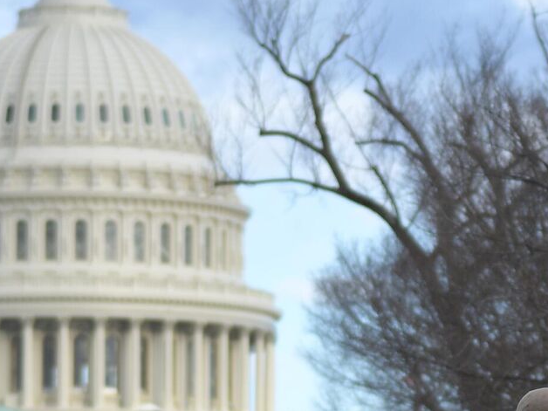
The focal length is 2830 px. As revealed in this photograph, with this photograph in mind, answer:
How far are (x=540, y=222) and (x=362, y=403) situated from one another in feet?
43.0

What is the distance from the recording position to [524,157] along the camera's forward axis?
1200 inches

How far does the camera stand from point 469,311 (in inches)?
1309

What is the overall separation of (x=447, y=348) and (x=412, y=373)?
1.59 m

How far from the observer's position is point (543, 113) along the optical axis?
105 ft

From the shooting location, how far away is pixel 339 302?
1659 inches

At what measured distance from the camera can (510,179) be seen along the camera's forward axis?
3136 cm

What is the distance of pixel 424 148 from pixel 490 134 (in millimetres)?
2470

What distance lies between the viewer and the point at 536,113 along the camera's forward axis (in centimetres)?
3273

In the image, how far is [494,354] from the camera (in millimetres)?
32182

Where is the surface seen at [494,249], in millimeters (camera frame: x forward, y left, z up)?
(32002, -2479, -493)

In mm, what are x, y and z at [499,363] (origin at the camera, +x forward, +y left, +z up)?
(31711, -2519, -1766)

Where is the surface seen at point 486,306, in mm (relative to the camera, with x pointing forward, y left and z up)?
(32134, -2403, -1147)

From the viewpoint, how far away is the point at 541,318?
29708 mm

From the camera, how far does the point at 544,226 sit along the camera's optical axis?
30.5m
